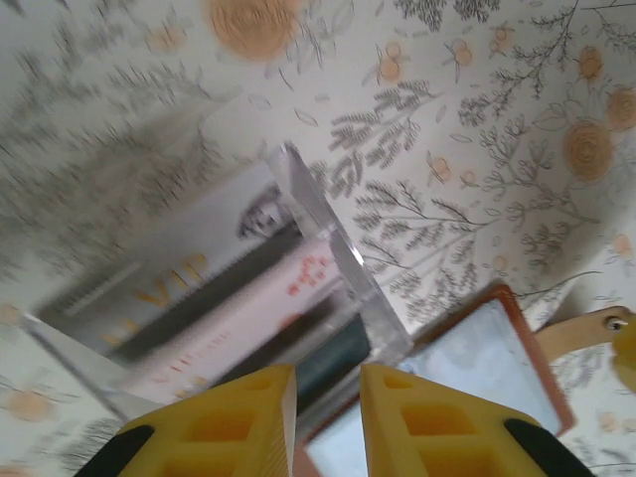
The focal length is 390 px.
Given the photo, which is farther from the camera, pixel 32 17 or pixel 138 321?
pixel 32 17

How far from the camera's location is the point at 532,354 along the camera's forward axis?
0.757 ft

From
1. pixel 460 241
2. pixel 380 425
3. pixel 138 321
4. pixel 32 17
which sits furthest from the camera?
pixel 460 241

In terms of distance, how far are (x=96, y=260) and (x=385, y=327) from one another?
14.8 centimetres

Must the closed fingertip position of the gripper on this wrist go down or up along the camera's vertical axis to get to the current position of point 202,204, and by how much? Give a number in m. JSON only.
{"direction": "up", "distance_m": 0.046}

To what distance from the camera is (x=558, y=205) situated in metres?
0.241

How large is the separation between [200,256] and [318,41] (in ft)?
0.443

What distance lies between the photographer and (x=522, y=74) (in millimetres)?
234

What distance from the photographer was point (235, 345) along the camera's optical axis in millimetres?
151

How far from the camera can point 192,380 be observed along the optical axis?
149 millimetres

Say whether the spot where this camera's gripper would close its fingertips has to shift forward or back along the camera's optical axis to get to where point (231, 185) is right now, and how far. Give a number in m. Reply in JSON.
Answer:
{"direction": "forward", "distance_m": 0.035}

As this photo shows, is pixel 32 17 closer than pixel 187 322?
No

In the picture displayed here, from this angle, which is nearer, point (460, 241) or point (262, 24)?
point (262, 24)

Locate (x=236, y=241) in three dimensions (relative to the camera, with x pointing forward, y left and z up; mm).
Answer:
(143, 32, -1)

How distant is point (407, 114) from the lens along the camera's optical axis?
0.216m

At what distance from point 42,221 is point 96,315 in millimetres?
77

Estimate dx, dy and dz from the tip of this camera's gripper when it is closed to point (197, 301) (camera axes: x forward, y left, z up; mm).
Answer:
(52, 49, 11)

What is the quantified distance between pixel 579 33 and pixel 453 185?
0.135 metres

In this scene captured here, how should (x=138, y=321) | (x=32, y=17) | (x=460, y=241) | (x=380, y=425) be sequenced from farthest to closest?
(x=460, y=241) → (x=32, y=17) → (x=138, y=321) → (x=380, y=425)

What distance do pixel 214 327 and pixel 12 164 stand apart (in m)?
0.122

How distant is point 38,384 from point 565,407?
0.953ft

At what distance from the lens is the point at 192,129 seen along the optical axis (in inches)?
7.40

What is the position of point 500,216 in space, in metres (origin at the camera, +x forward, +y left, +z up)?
(0.231, -0.107, 0.014)

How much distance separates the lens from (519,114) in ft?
0.766

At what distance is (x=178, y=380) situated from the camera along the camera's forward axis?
0.470 feet

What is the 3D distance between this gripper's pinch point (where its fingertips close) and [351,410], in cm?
11.6

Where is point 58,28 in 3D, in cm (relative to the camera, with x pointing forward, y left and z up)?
(17.4, 11.9, 9.5)
